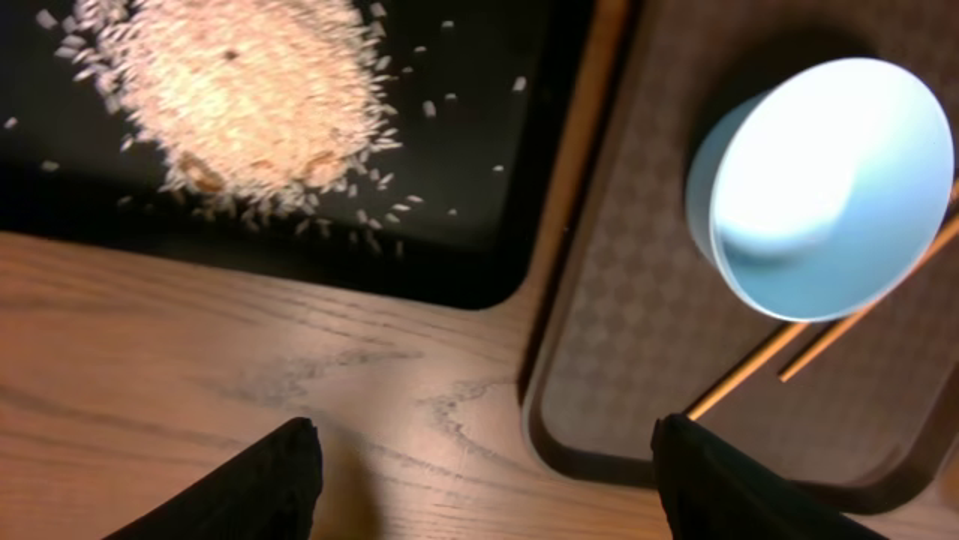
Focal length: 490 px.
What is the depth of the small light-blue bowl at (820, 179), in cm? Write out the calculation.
Physical span ≈ 12.1 cm
Opposite edges: (773, 90), (882, 294)
Apparent span = sqrt((882 - 773)^2 + (294 - 90)^2) = 231 px
Depth = focal length * physical span / apparent span = 490 * 12.1 / 231 = 25.7 cm
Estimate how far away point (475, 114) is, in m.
0.235
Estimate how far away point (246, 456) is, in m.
0.076
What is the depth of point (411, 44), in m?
0.222
